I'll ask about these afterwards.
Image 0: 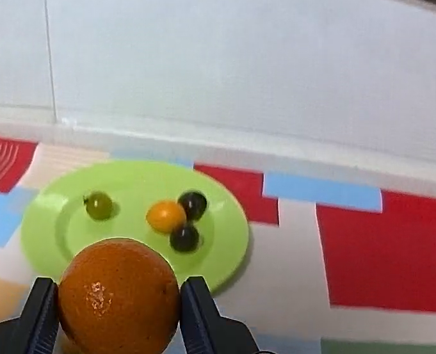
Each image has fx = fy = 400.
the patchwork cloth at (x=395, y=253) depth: 401 mm.
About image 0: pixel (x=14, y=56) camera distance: 434 mm.
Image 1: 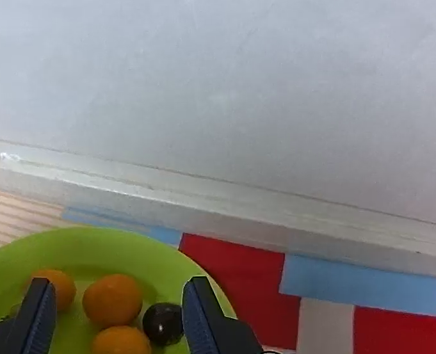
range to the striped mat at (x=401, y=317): 289 mm.
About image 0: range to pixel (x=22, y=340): 78 mm.
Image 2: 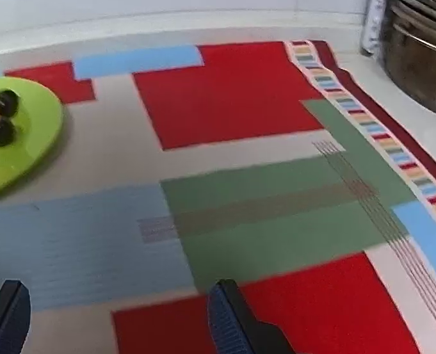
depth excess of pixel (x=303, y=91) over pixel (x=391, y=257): 177 mm.
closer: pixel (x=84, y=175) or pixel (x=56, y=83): Pixel (x=84, y=175).
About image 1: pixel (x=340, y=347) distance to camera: 269 mm.
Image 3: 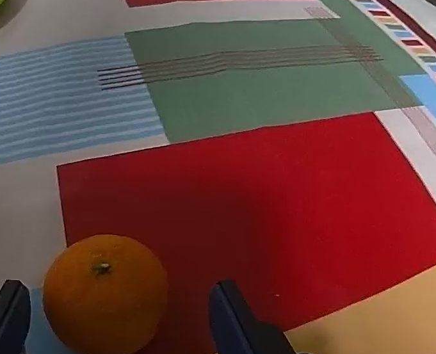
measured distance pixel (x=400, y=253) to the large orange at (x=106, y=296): 136 mm.
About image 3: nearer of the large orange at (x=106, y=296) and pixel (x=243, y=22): The large orange at (x=106, y=296).
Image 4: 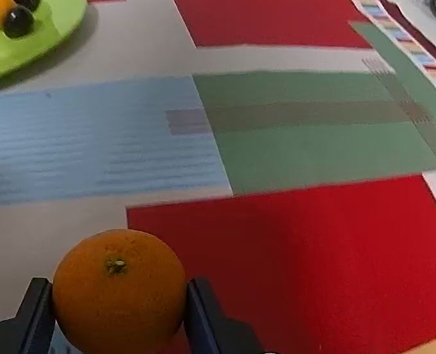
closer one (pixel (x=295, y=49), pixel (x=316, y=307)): Pixel (x=316, y=307).
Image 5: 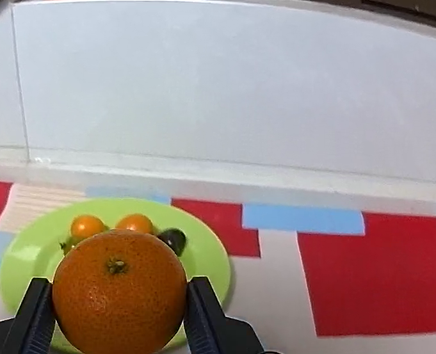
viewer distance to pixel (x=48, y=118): 436 mm.
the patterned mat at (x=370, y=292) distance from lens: 379 mm.
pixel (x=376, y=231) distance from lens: 459 mm.
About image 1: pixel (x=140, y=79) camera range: 260 mm.
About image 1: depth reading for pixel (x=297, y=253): 314 mm.
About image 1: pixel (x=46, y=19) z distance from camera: 237 mm.
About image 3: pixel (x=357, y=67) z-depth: 264 mm.
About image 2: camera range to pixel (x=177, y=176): 323 mm.
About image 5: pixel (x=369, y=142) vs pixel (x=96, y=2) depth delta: 83 mm.
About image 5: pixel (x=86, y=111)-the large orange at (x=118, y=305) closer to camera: The large orange at (x=118, y=305).
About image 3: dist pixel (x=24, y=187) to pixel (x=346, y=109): 185 mm.
